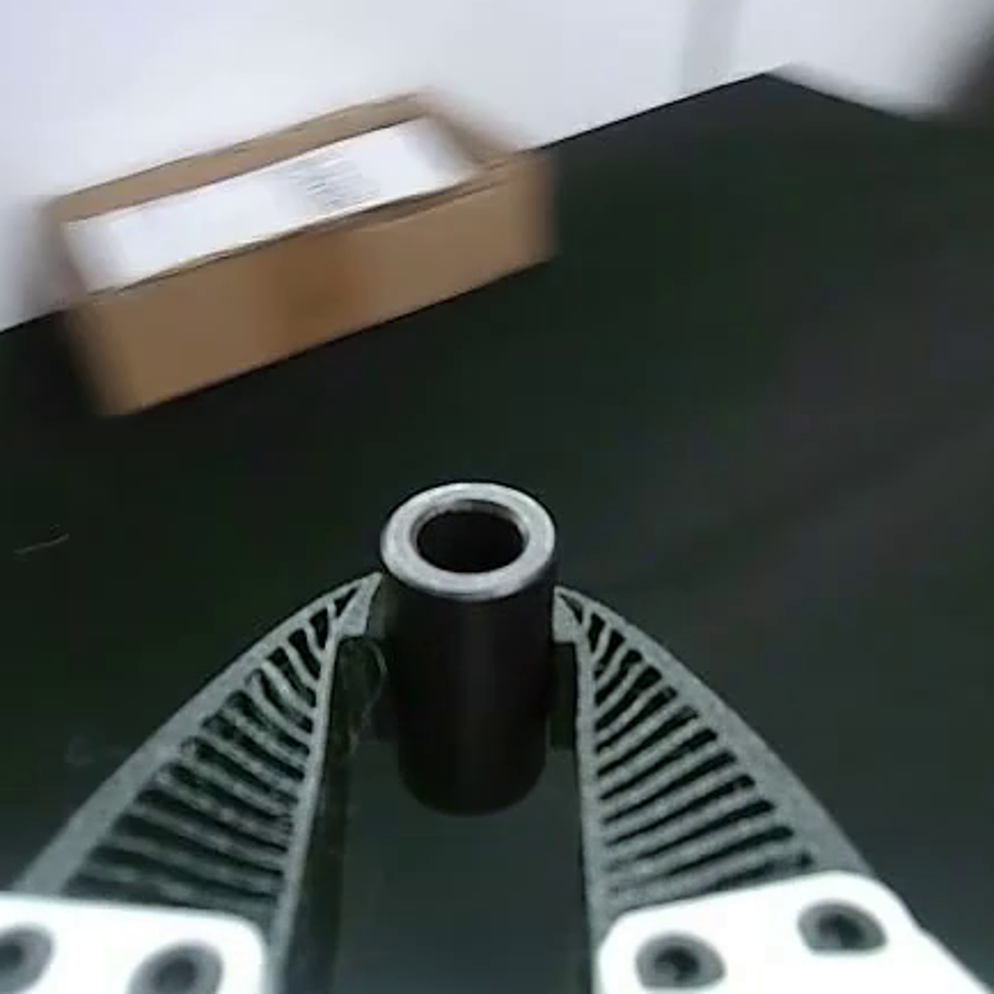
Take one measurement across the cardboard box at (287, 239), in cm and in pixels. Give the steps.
Physical span ~ 20.4 cm
Opposite edges: (67, 313), (538, 156)
Span in pixels = sqrt((538 - 67)**2 + (313 - 156)**2) = 496 px
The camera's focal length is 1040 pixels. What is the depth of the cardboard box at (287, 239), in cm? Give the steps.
Distance from the camera = focal length * physical span / span in pixels = 1040 * 20.4 / 496 = 42.8 cm
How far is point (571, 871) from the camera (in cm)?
23.5
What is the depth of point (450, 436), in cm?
37.3
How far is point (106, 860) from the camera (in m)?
0.09
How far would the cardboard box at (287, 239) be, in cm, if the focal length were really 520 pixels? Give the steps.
Distance from the camera = focal length * physical span / span in pixels = 520 * 20.4 / 496 = 21.4 cm
